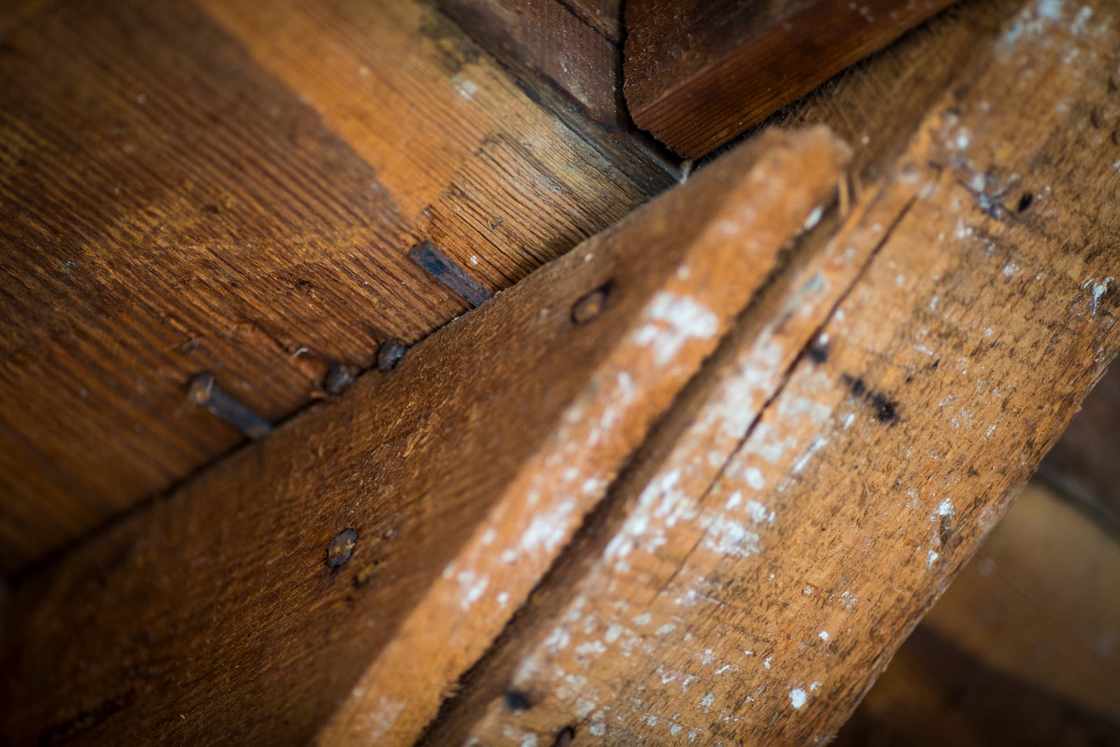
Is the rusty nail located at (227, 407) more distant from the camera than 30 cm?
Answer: No
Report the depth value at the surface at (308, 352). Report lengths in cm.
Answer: 22.1 cm
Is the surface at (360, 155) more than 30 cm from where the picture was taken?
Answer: No
